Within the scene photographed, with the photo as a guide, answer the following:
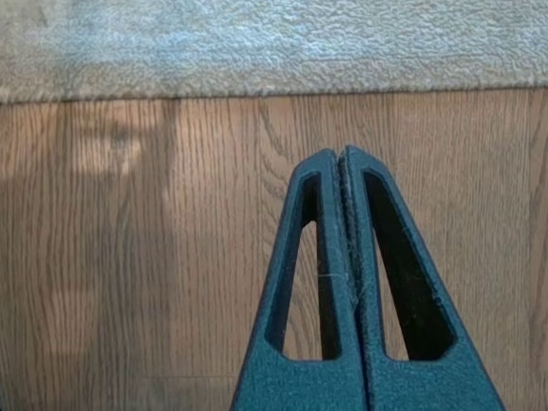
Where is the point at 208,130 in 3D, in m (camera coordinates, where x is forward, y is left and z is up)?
(0.578, 0.062, 0.070)

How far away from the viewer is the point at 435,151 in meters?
0.564

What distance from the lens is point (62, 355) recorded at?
1.987ft

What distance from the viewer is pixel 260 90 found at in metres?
0.567

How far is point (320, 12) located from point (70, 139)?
26.5 centimetres

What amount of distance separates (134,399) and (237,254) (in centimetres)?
17.7

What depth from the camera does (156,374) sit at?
0.601 m

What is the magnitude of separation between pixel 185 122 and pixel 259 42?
102mm

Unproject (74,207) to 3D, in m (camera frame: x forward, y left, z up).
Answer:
(0.593, 0.192, -0.003)

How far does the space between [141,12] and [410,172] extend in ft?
0.959

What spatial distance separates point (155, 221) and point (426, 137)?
0.883 ft

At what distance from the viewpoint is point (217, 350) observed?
594 millimetres

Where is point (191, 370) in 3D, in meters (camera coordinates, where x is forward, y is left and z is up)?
(0.598, 0.080, -0.162)

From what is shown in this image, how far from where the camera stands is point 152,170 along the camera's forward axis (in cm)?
58.5

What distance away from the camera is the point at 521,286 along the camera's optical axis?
22.34 inches

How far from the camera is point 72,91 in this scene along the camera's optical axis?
577 millimetres

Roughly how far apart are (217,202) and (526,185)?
11.43 inches

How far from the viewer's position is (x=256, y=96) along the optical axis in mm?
571
